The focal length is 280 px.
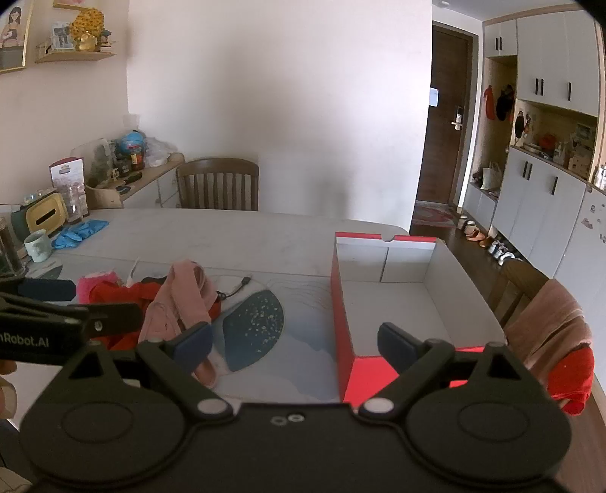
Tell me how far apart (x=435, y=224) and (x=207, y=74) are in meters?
2.394

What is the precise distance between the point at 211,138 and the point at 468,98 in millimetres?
2759

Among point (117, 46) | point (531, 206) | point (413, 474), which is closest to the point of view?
point (413, 474)

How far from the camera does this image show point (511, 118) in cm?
187.5

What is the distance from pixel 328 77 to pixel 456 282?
3.835 feet

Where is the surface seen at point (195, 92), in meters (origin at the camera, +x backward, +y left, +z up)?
(-1.207, 0.531, 0.840)

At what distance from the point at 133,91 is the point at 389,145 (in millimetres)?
1434

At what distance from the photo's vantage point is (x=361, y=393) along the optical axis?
0.296m

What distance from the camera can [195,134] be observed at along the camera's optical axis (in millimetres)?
1327

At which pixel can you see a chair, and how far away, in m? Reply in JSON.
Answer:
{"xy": [519, 284], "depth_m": 0.586}

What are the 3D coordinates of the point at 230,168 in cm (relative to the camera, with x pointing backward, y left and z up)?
(-133.2, 34.1, 43.4)

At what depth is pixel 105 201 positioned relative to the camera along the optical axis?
0.876 metres

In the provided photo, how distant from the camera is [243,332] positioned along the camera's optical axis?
17.08 inches

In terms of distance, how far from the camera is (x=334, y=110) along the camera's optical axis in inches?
48.77

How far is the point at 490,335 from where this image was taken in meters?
0.299

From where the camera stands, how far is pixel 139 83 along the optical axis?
1161 millimetres

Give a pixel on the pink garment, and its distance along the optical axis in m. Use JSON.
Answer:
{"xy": [181, 303], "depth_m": 0.392}

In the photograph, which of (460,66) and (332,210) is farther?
(460,66)

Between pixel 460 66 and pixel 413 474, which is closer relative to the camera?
pixel 413 474
